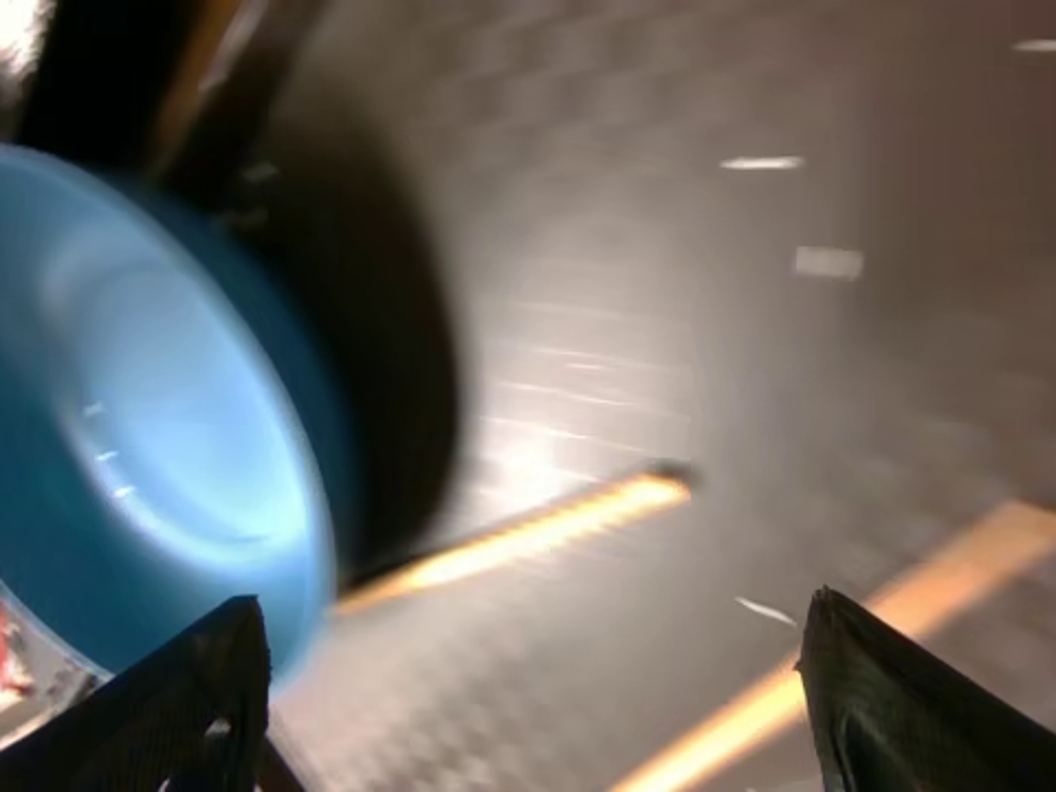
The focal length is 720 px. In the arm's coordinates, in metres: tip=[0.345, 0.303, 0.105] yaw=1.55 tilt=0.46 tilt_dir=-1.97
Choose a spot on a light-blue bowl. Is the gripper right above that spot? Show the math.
Light-blue bowl: at (106, 377)
Where the gripper would land: (719, 426)
Gap right in the picture: about -0.248 m
Gap up in the picture: about -0.012 m (measured in the arm's xy plane; from this camera angle, the point appears above the landing spot)
Picture right, in the arm's axes = (cos(yaw), sin(yaw)) = (cos(1.55), sin(1.55)) = (0.021, 1.000)
Picture up, in the arm's axes = (-sin(yaw), cos(yaw)) = (-1.000, 0.021)
Move = gap right * picture right + gap up * picture up = -0.248 * (0.021, 1.000) + (-0.012) * (-1.000, 0.021) = (0.007, -0.248) m
Goal = tip + move = (0.345, 0.303) + (0.007, -0.248) = (0.352, 0.055) m
Distance to move = sqrt(0.007^2 + (-0.248)^2) = 0.248 m
Lined up (within 0.02 m)? 0.248 >= 0.02, so no
